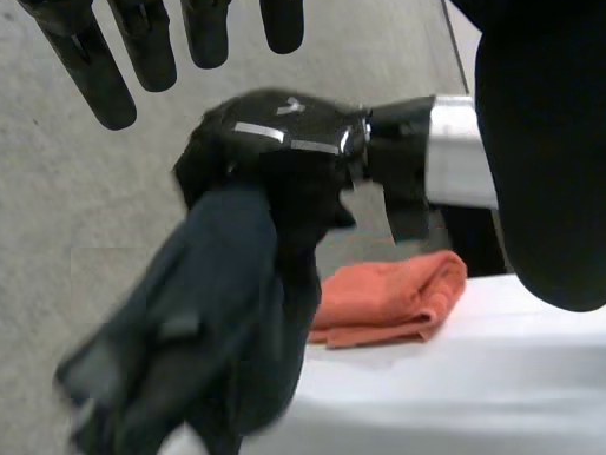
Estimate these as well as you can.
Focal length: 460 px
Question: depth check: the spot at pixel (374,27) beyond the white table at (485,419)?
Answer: Yes.

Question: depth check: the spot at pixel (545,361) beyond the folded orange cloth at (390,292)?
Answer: No.

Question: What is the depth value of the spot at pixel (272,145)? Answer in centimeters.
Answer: Maybe 28.7 centimeters.

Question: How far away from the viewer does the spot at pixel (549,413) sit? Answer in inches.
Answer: 15.7 inches.

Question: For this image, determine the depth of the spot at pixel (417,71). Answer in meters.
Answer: About 2.014 meters from the camera.

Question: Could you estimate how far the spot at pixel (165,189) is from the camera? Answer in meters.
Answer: Looks like 0.821 meters.

